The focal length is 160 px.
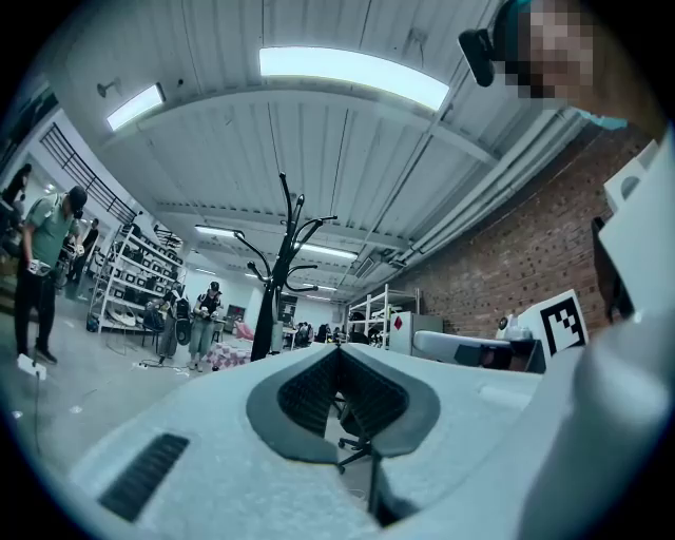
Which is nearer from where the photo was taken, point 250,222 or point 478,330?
point 478,330

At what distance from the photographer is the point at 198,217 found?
260.1 centimetres

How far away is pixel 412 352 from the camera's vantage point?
1.688 metres

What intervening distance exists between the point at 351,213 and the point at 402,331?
1871 millimetres

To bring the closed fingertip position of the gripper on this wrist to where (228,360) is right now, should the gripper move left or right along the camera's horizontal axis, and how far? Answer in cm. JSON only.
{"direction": "left", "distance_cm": 126.3}

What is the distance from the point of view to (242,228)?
2883 millimetres

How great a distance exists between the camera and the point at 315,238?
315.8 cm

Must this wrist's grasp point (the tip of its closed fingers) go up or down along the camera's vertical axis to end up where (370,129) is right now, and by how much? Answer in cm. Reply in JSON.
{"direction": "up", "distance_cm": 134.6}

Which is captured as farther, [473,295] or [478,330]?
[473,295]

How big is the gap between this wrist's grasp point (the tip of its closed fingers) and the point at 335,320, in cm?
492.3

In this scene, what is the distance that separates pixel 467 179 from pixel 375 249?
81.78 inches

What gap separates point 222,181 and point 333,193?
1.754 metres

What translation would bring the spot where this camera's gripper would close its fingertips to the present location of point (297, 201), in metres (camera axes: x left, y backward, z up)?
(0.180, -0.535, 0.325)

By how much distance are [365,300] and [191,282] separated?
17.930ft

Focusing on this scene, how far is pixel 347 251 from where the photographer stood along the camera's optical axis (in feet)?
9.362

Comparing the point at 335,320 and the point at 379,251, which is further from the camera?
the point at 335,320

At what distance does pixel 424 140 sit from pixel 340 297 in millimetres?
4094

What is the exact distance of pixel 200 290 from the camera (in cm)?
405.0

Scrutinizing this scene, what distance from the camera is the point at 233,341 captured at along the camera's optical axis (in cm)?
186.2

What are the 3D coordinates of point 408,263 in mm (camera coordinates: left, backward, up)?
(-1302, -2813, 41)

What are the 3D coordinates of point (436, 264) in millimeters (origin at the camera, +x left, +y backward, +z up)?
(-1581, -2349, 19)

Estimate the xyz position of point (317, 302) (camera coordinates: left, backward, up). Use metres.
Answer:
(0.638, -4.900, -1.156)

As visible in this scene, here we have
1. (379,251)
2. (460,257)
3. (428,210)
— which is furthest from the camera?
(379,251)

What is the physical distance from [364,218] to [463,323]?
2055mm

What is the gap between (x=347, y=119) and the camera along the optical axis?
3.843ft

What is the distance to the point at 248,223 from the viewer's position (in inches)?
104.54

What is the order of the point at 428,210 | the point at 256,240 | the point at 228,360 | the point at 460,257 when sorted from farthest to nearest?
the point at 256,240 > the point at 428,210 > the point at 460,257 > the point at 228,360
